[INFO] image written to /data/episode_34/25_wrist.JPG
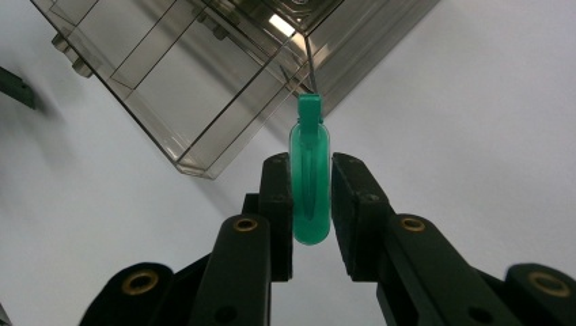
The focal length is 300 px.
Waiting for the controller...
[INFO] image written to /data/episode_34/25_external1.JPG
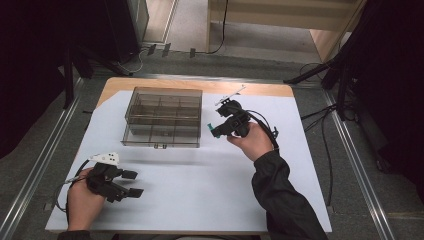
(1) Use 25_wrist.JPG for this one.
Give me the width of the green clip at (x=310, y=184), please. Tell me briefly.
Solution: Looks like 0.5 inches.
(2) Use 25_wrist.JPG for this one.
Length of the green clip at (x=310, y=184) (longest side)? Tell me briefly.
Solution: Around 1.9 inches, longest side.
